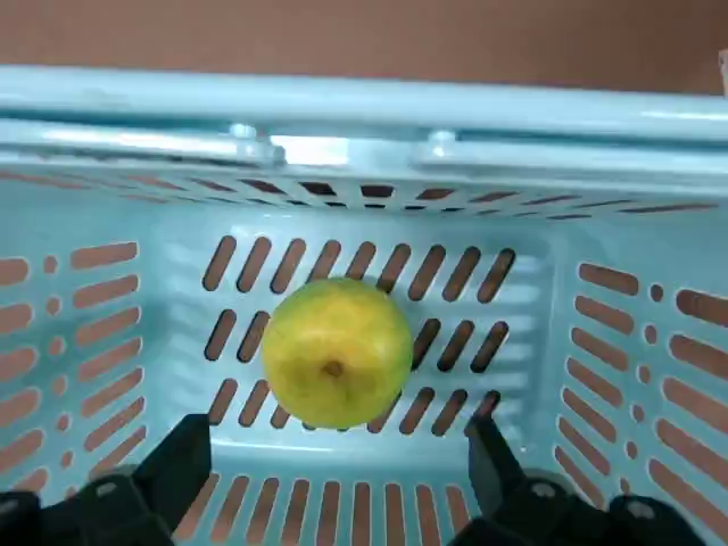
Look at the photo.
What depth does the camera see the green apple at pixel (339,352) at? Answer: 21.8 cm
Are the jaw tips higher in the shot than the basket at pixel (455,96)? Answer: No
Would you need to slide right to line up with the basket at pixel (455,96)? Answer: Yes
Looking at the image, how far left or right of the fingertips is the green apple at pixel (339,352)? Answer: Left: 0.6 cm
